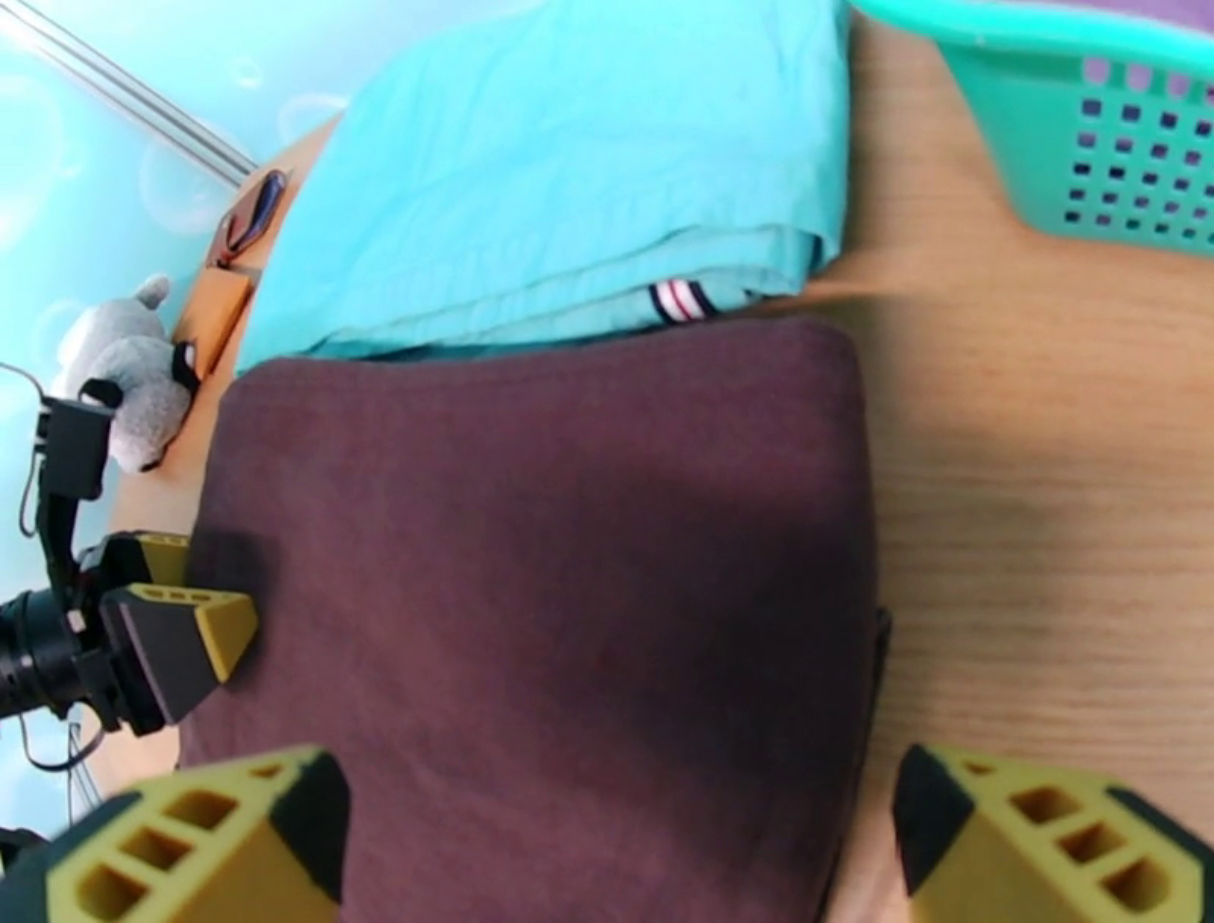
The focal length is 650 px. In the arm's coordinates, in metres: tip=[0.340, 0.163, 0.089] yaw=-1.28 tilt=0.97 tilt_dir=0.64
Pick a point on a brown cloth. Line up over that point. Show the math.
Brown cloth: at (562, 588)
Where the gripper would land: (730, 778)
Offset right in the image ≈ -0.040 m
Offset up in the image ≈ 0.047 m
Image right, in the arm's axes = (cos(yaw), sin(yaw)) = (cos(-1.28), sin(-1.28)) = (0.287, -0.958)
Image up, in the arm's axes = (-sin(yaw), cos(yaw)) = (0.958, 0.287)
Move = offset right × image right + offset up × image up = -0.040 × (0.287, -0.958) + 0.047 × (0.958, 0.287) = (0.034, 0.052) m
New position = tip + move = (0.340, 0.163) + (0.034, 0.052) = (0.374, 0.215) m
Length of the move = √(0.034² + 0.052²) = 0.062 m
Lined up before moving (within 0.02 m)? 0.062 ≥ 0.02, so no
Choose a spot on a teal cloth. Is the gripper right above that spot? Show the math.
Teal cloth: at (545, 161)
Where the gripper would land: (730, 778)
Offset right in the image ≈ -0.056 m
Offset up in the image ≈ 0.219 m
Image right, in the arm's axes = (cos(yaw), sin(yaw)) = (cos(-1.28), sin(-1.28)) = (0.287, -0.958)
Image up, in the arm's axes = (-sin(yaw), cos(yaw)) = (0.958, 0.287)
Move = offset right × image right + offset up × image up = -0.056 × (0.287, -0.958) + 0.219 × (0.958, 0.287) = (0.194, 0.117) m
New position = tip + move = (0.340, 0.163) + (0.194, 0.117) = (0.534, 0.280) m
Length of the move = √(0.194² + 0.117²) = 0.227 m
Lined up (within 0.02 m)? 0.227 ≥ 0.02, so no
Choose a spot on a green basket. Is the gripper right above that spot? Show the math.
Green basket: at (1090, 103)
Where the gripper would land: (730, 778)
Offset right in the image ≈ 0.112 m
Offset up in the image ≈ 0.116 m
Image right, in the arm's axes = (cos(yaw), sin(yaw)) = (cos(-1.28), sin(-1.28)) = (0.287, -0.958)
Image up, in the arm's axes = (-sin(yaw), cos(yaw)) = (0.958, 0.287)
Move = offset right × image right + offset up × image up = 0.112 × (0.287, -0.958) + 0.116 × (0.958, 0.287) = (0.143, -0.074) m
New position = tip + move = (0.340, 0.163) + (0.143, -0.074) = (0.483, 0.089) m
Length of the move = √(0.143² + (-0.074)²) = 0.161 m
Lined up (within 0.02 m)? 0.161 ≥ 0.02, so no
